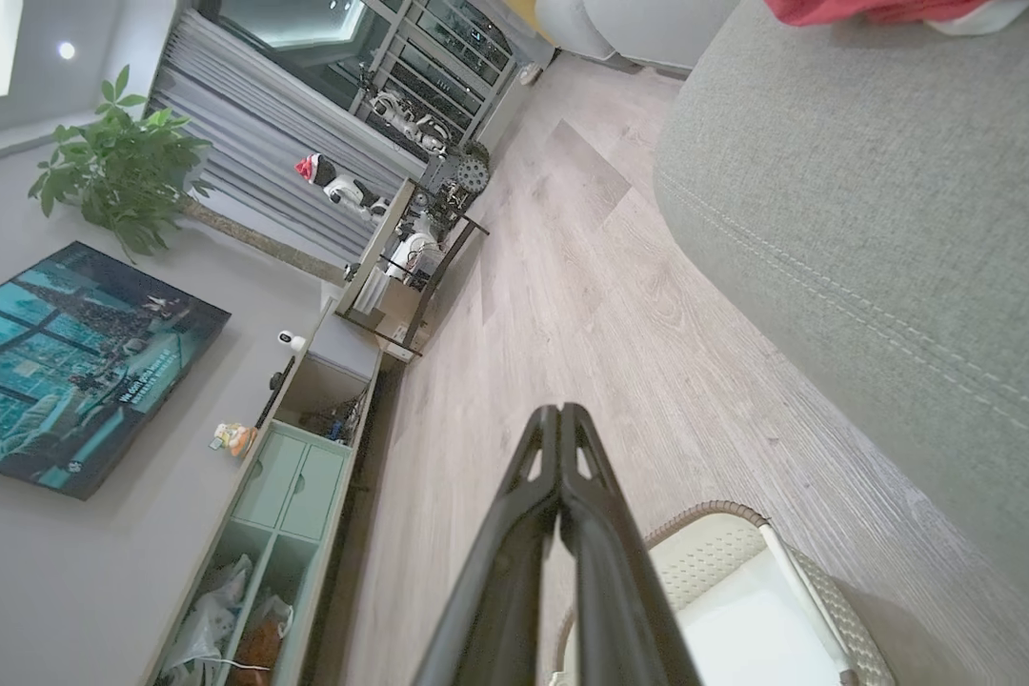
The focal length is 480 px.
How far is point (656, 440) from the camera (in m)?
0.758
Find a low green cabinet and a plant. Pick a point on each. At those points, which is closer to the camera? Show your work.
Low green cabinet: pixel (281, 496), depth ≈ 166.7 cm
Plant: pixel (124, 162), depth ≈ 256.9 cm
Comparison: 166.7 < 256.9
Closer: low green cabinet
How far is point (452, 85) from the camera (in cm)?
340.2
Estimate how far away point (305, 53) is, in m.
3.310
